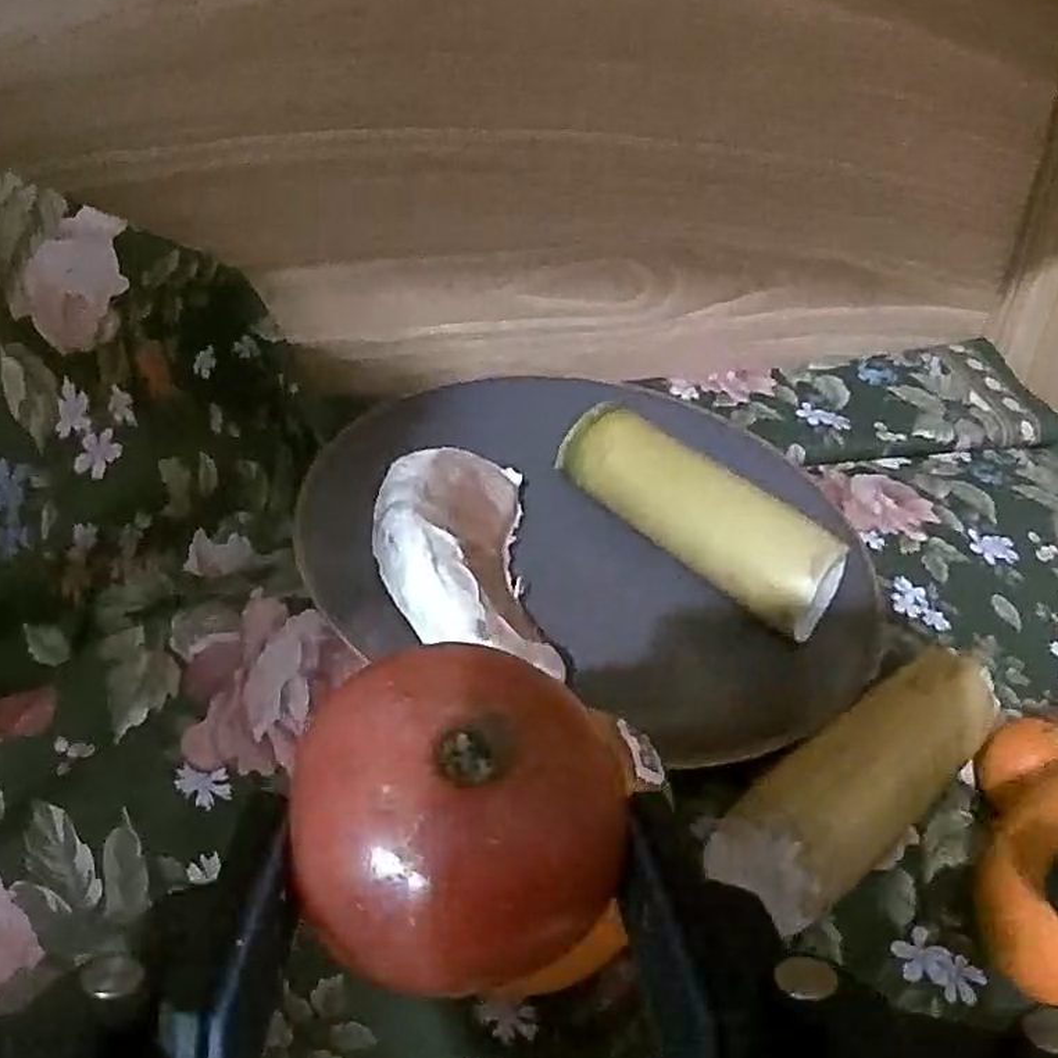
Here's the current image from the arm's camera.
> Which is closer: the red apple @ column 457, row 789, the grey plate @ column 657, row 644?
The red apple, by the look of it.
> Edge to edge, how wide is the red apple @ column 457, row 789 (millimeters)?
42 mm or so.
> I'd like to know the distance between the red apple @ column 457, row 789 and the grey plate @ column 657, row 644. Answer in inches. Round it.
Around 7 in.
